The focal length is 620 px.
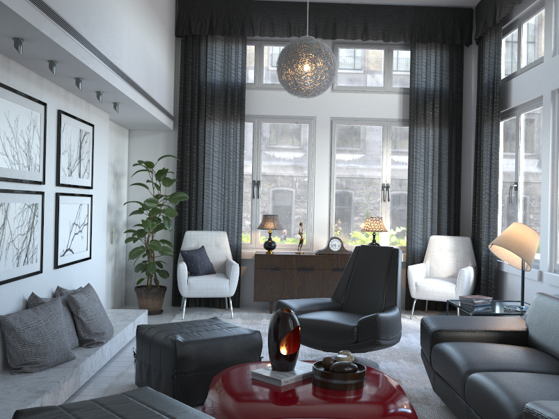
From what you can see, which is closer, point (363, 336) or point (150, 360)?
point (150, 360)

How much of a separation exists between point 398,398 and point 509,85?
4138 millimetres

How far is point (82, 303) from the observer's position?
13.4 ft

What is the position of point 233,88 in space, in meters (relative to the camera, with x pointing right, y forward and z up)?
(-0.49, 6.63, 1.30)

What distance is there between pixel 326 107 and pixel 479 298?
3027 mm

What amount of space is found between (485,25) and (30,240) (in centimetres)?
472

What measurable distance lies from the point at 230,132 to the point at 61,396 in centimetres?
382

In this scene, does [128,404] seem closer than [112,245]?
Yes

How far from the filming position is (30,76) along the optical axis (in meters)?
3.78

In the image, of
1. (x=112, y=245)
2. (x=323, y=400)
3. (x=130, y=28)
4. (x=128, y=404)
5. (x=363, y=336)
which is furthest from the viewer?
(x=112, y=245)

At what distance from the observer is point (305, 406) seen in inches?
98.4

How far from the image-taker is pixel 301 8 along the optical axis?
21.5ft

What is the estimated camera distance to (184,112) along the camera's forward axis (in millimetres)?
6623

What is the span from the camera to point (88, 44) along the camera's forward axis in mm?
3625

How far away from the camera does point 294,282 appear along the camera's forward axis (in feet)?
20.5

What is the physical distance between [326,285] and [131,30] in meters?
3.08

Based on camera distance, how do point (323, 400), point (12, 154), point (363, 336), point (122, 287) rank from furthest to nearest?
point (122, 287), point (363, 336), point (12, 154), point (323, 400)

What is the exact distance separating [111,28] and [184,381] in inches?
91.9

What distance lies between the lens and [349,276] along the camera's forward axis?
4569 millimetres

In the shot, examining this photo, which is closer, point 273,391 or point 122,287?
point 273,391

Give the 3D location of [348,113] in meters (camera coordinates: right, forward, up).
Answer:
(0.76, 6.73, 1.06)

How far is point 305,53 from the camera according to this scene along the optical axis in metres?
4.97

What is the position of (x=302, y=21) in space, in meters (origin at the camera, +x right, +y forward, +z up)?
(0.25, 6.54, 2.00)
